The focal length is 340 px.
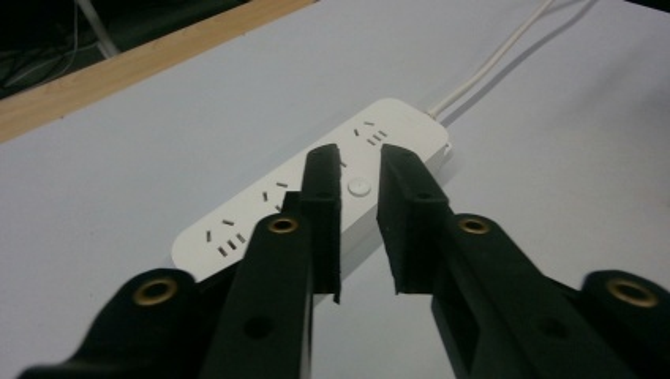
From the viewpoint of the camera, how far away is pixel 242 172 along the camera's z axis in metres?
0.27

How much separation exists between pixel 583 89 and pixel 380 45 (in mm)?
208

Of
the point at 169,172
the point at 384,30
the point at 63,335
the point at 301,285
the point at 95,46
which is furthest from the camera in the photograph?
the point at 95,46

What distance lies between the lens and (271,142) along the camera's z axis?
29.3 cm

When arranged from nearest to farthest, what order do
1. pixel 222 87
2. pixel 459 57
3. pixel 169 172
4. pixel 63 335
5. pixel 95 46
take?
pixel 63 335 → pixel 169 172 → pixel 222 87 → pixel 459 57 → pixel 95 46

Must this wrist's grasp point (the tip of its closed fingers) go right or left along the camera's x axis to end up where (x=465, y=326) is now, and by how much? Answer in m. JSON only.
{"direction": "right", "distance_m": 0.022}

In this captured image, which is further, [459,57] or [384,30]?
[384,30]

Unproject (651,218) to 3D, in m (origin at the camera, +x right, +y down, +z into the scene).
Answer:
(0.227, 0.021, 0.244)

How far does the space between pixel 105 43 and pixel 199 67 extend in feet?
4.85

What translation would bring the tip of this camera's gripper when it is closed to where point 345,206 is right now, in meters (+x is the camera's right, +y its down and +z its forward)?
(0.002, 0.015, 0.111)

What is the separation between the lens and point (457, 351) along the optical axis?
7.1 centimetres

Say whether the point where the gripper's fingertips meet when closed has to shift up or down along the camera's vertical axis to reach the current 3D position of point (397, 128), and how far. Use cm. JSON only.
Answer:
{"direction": "up", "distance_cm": 4.1}

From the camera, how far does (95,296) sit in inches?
8.44

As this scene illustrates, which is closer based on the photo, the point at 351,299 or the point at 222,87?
the point at 351,299

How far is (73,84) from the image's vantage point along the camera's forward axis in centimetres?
35.6

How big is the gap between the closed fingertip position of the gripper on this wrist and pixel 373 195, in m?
0.12

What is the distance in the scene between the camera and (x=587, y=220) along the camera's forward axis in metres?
0.24

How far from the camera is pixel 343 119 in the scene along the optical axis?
0.31 m

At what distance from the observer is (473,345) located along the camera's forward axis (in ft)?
0.22

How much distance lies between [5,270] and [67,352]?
0.08m

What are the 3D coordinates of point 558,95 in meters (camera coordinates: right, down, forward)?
(0.214, -0.091, 0.327)

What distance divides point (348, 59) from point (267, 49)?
90 millimetres

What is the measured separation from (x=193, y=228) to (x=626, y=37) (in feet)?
1.62

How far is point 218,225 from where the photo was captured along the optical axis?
8.23 inches

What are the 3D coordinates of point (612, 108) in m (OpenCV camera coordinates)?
(0.256, -0.076, 0.315)

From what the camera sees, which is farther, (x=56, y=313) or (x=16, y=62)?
(x=16, y=62)

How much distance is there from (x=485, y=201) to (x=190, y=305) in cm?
23.8
